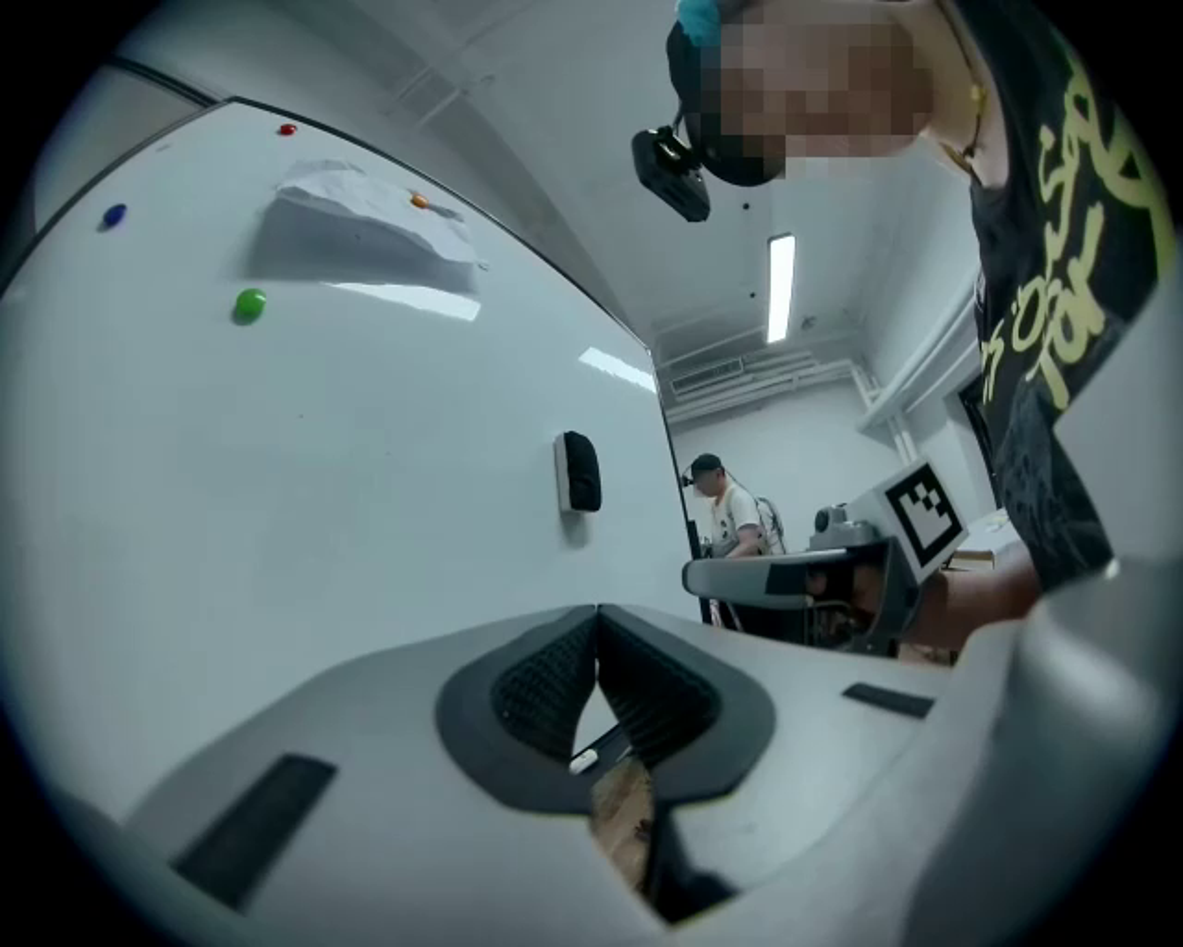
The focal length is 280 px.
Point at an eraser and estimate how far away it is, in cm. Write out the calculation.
Position in the image: (583, 472)
Edge pixels: (573, 431), (582, 513)
Size in the image = √((582 − 573)² + (513 − 431)²) = 82 px
Physical size ≈ 11.7 cm
Distance = focal length × physical size ÷ size in the image = 280 × 11.7 ÷ 82 = 40.0 cm
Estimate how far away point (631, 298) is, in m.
2.733
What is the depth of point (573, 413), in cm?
44.9
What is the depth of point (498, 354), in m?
0.355
